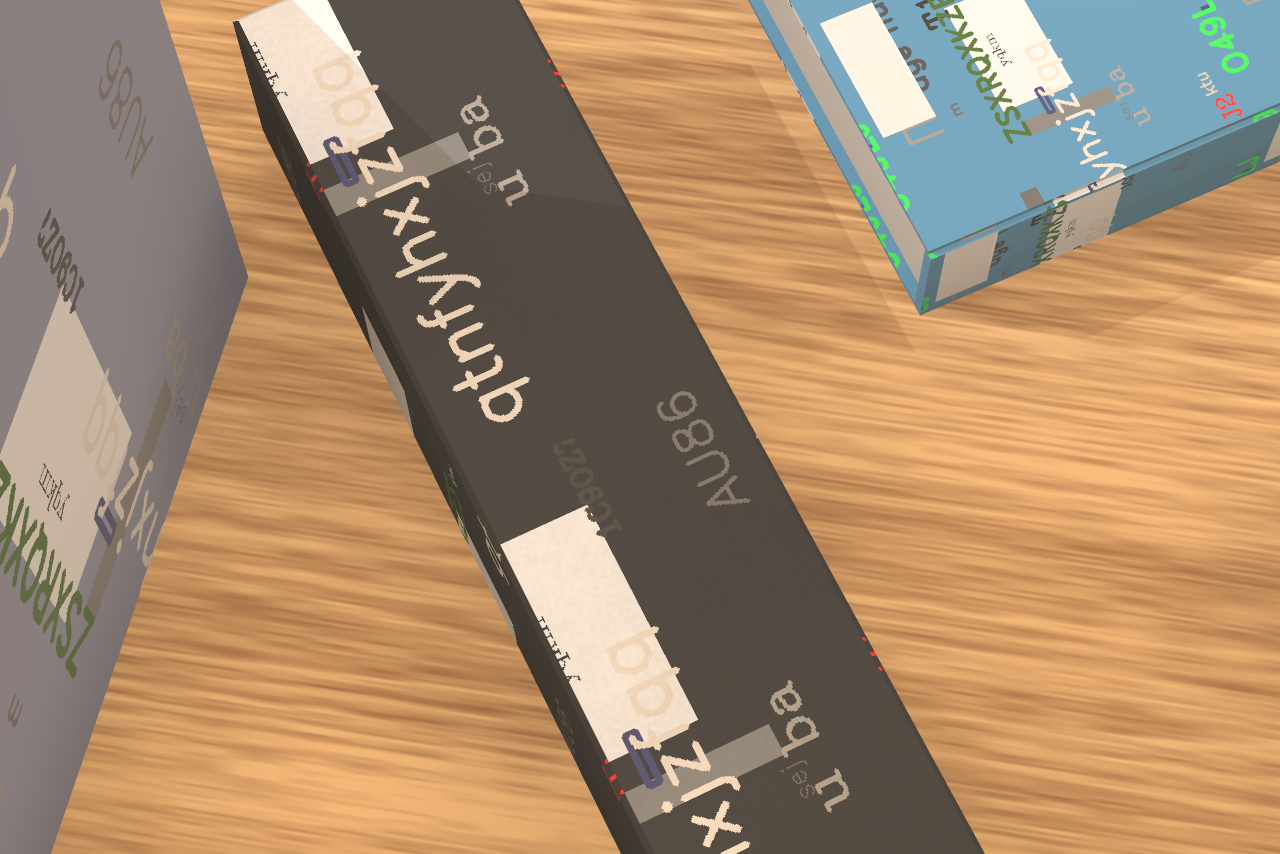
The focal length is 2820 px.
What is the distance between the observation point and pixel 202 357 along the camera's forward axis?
1.428 ft

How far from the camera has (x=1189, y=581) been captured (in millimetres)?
431

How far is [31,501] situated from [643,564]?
0.085 meters

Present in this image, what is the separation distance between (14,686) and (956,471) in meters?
0.149

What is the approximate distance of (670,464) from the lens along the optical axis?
1.313 ft

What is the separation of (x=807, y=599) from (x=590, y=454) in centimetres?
3.7

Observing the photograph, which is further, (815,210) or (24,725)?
(815,210)

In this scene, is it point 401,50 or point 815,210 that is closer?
point 401,50

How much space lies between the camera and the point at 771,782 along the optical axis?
1.254ft

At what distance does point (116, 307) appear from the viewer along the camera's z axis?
38.5cm

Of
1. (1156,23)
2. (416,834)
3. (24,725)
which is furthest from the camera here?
(1156,23)

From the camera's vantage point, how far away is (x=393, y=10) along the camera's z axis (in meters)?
0.429

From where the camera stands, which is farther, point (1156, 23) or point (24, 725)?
point (1156, 23)

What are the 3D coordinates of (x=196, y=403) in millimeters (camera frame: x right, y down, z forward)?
(-69, -4, 438)

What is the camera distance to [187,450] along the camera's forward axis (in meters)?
0.439

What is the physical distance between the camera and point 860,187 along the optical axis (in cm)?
45.6

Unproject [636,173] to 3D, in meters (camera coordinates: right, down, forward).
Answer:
(-0.001, -0.041, 0.459)

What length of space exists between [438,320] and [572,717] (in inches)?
2.41

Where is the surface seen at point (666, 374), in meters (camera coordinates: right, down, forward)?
(0.004, -0.008, 0.405)

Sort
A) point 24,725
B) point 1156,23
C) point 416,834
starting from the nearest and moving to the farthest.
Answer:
point 24,725, point 416,834, point 1156,23

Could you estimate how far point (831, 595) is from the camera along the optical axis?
15.45 inches

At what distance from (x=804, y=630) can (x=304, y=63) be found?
11.6cm

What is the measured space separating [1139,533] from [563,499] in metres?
0.095
